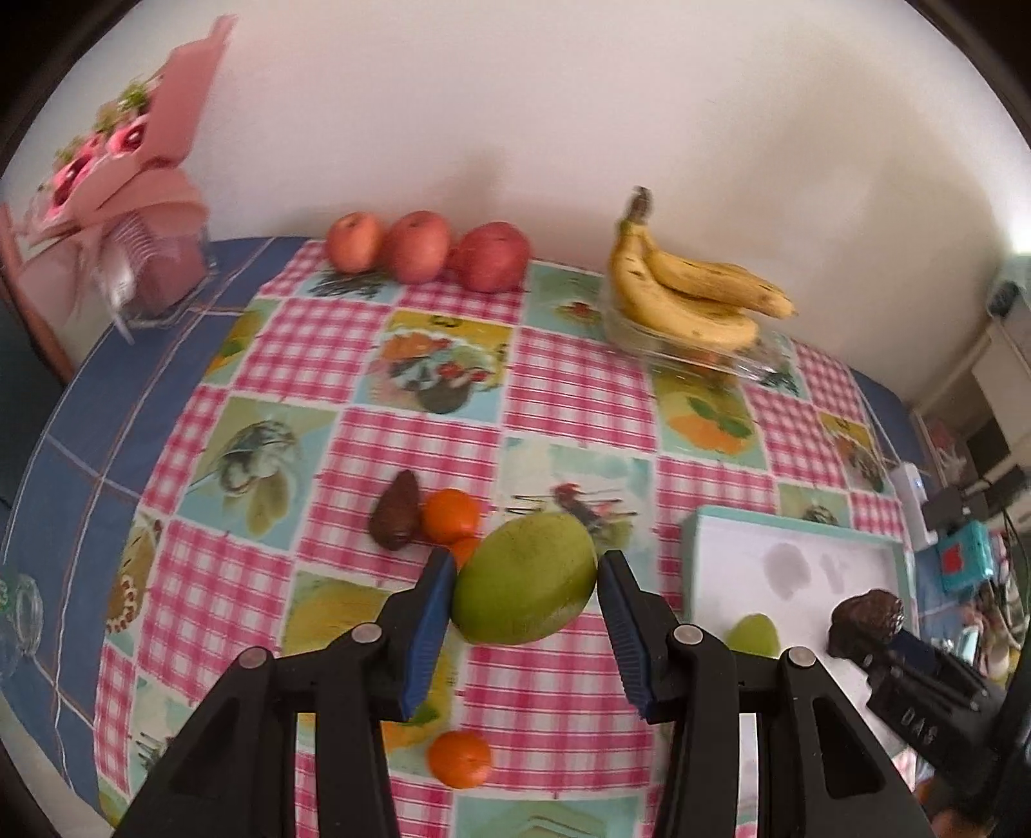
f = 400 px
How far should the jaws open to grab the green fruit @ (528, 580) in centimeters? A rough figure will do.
4 centimetres
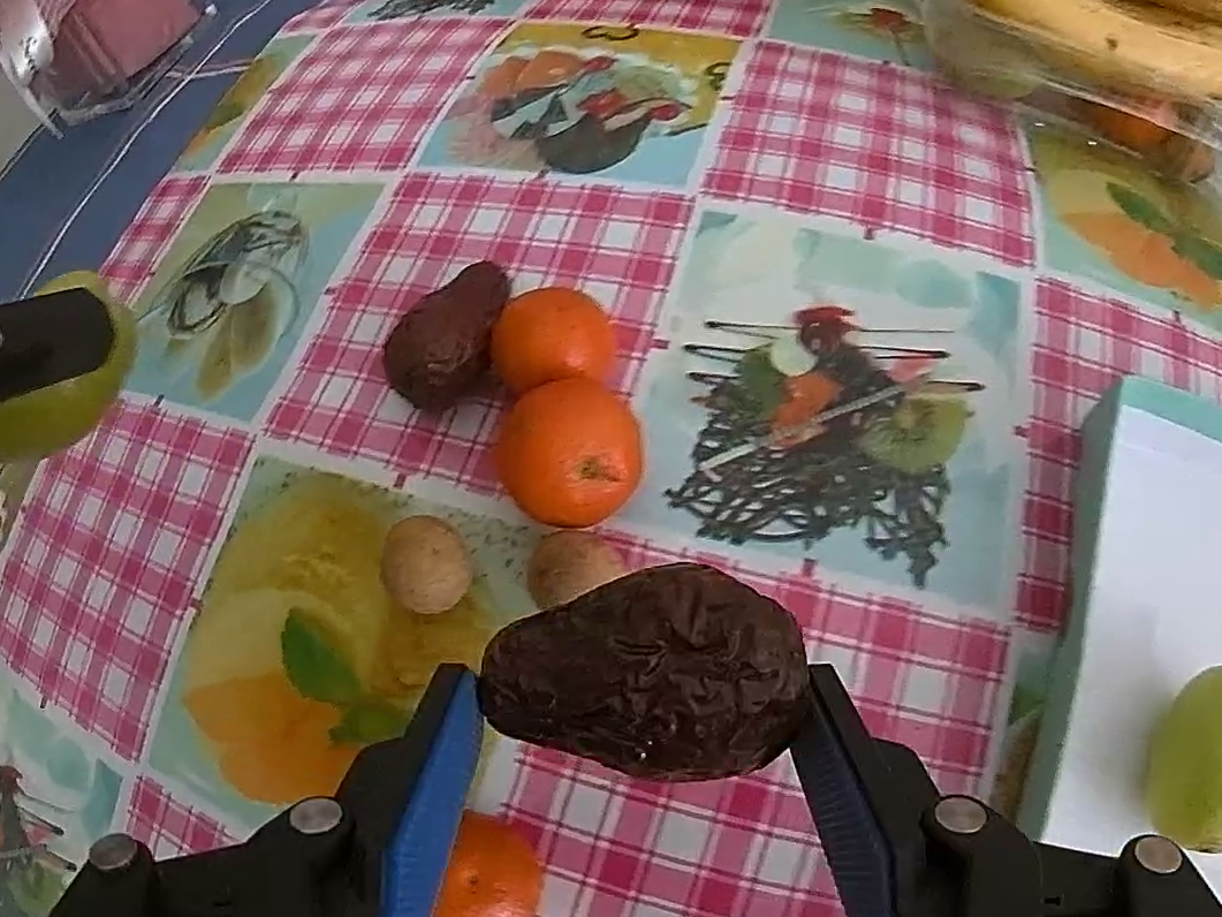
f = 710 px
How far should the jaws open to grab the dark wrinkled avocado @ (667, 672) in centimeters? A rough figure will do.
3 centimetres
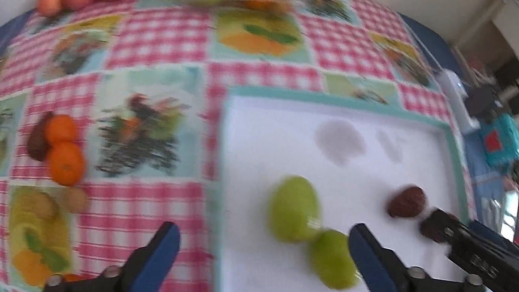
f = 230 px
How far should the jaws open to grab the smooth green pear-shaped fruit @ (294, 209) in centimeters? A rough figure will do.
4 centimetres
